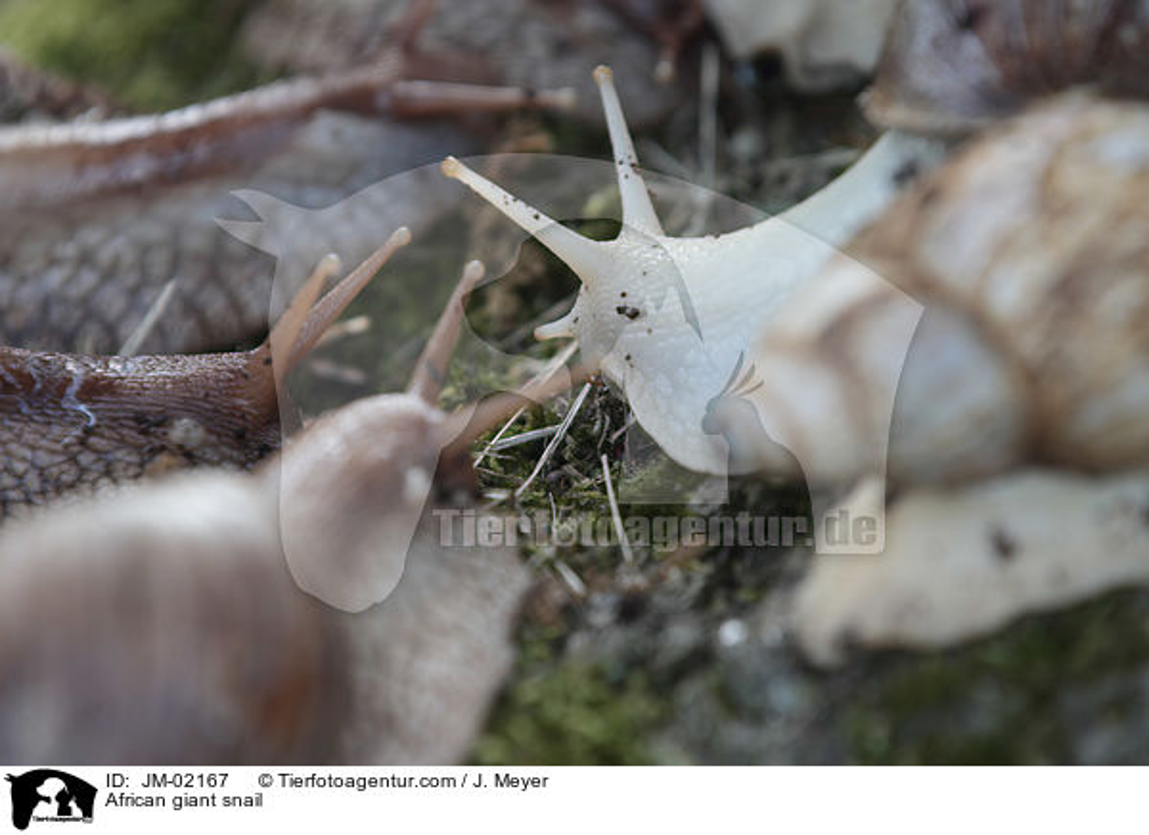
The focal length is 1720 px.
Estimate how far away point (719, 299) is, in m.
0.192
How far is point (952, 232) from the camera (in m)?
0.162
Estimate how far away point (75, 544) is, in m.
0.154
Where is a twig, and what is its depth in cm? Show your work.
Location: (556, 439)
Edge pixels: (519, 496), (590, 383)
Size in the image = √((590 - 519)² + (496 - 383)²) = 133 px
Real size ≈ 1.5 cm
Distance = focal length × real size / size in the image = 1720 × 1.5 / 133 = 19.4 cm
